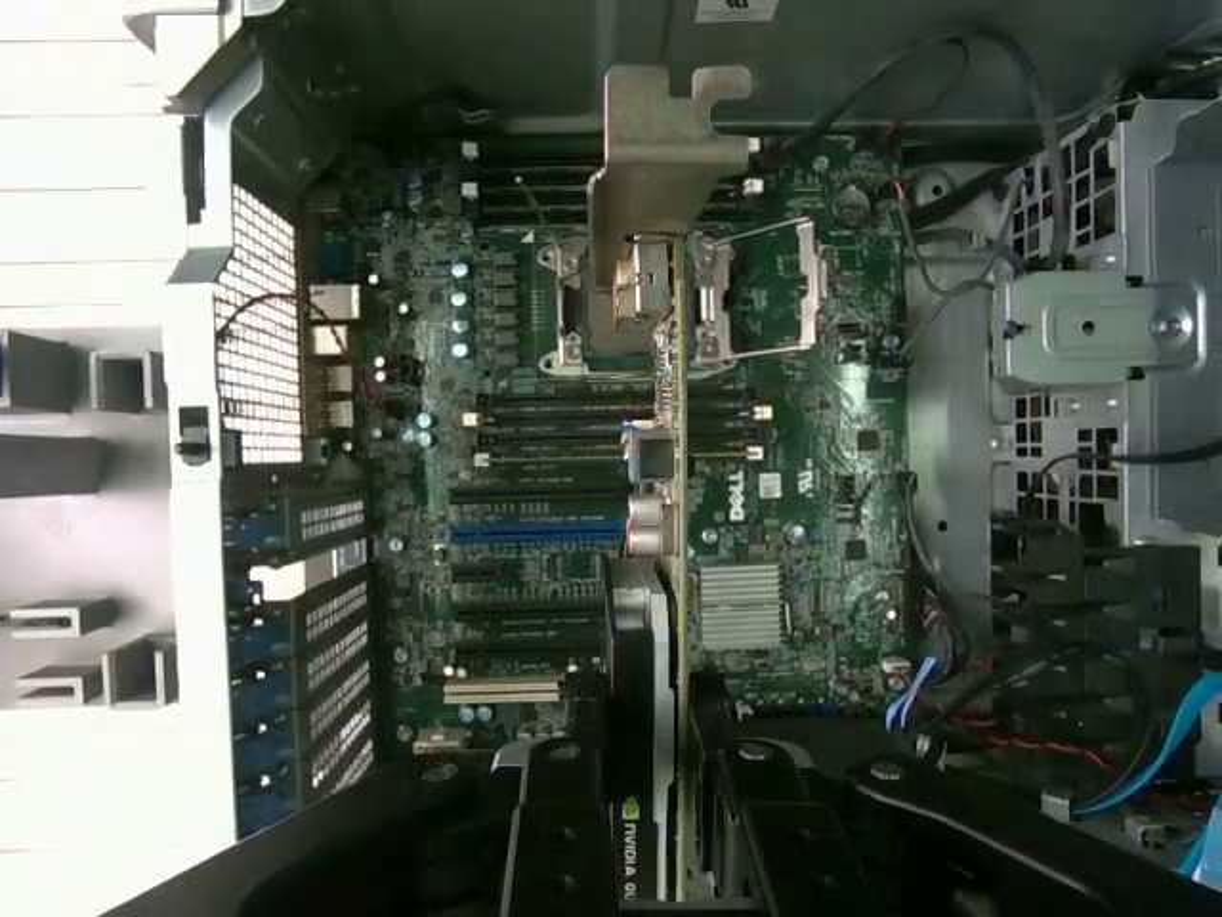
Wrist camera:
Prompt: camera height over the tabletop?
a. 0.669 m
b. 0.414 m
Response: b.

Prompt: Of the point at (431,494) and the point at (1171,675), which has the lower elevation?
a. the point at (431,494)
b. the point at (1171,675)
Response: a.

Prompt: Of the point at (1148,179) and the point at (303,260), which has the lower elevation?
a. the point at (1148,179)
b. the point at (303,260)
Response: b.

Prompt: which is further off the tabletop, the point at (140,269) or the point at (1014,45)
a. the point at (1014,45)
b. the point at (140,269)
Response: a.

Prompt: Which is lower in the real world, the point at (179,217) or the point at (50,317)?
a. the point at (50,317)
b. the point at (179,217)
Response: a.

